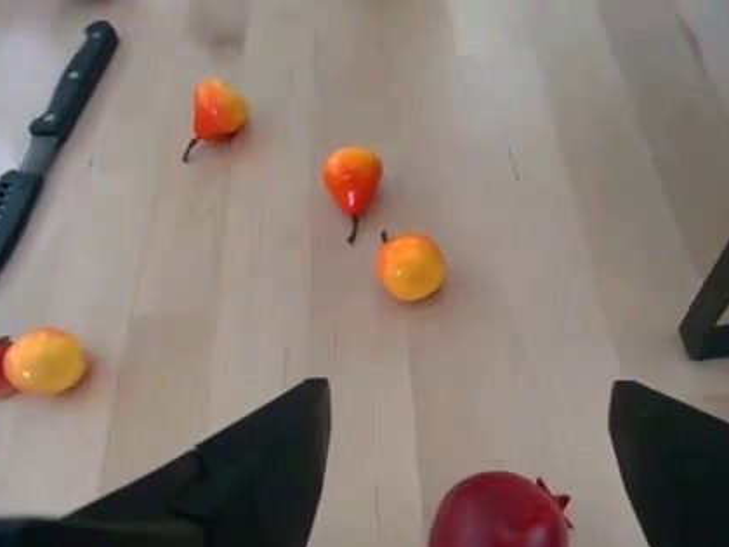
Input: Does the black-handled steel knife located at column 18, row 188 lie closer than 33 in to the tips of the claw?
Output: yes
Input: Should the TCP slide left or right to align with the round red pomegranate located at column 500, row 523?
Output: right
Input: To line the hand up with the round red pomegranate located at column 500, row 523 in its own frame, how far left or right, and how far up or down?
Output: 0.6 in right, 3.0 in down
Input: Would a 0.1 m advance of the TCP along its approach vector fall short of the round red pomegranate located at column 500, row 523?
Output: no
